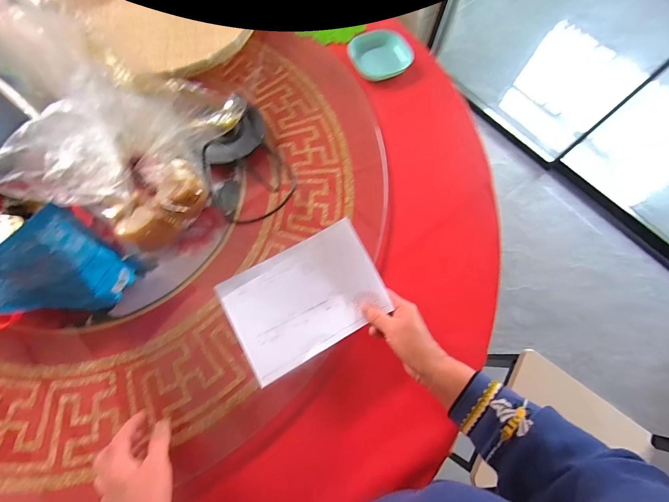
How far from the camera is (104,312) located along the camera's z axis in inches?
19.10

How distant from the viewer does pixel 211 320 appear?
49.4 cm

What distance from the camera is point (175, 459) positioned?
405 mm

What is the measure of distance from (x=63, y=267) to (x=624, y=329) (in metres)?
2.049

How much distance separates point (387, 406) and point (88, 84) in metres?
0.615

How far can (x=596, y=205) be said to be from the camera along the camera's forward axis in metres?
1.524

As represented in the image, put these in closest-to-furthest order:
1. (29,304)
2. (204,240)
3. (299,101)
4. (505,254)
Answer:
1. (29,304)
2. (204,240)
3. (299,101)
4. (505,254)

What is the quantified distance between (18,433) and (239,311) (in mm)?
358

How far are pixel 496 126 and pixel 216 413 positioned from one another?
73.12 inches

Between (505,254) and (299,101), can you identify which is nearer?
(299,101)

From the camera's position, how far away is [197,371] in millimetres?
463

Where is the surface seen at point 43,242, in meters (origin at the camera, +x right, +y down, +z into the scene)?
(-0.321, -0.009, 0.339)

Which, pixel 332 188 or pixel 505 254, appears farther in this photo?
pixel 505 254

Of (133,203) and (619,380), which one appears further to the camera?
(619,380)

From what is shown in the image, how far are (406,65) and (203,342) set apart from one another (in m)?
0.694

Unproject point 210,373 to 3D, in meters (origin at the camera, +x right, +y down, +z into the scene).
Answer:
(-0.186, 0.184, 0.461)

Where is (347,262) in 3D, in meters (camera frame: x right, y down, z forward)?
(0.019, 0.017, 0.438)

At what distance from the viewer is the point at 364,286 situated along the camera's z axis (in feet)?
1.422

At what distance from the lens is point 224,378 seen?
18.16 inches

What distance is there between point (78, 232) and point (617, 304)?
6.554 ft

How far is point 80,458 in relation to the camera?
42.3cm

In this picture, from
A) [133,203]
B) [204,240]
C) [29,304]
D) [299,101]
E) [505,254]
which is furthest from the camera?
[505,254]

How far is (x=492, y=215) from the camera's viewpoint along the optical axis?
22.70 inches
